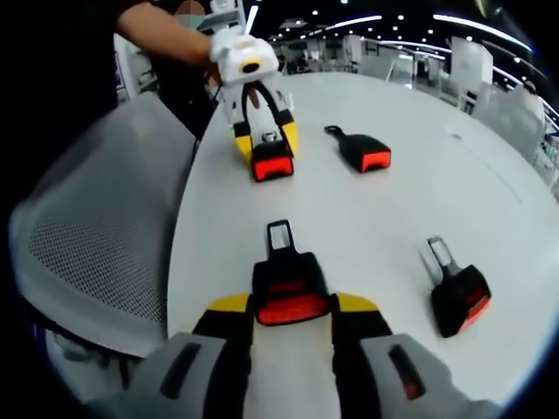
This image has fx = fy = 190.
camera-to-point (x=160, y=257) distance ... 17.7 centimeters
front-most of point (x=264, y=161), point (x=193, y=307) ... Point (x=193, y=307)
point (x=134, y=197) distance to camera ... 17.1 centimeters
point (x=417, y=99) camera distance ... 53.7 centimeters
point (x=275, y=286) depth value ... 11.3 centimeters
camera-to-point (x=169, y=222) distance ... 22.2 centimeters
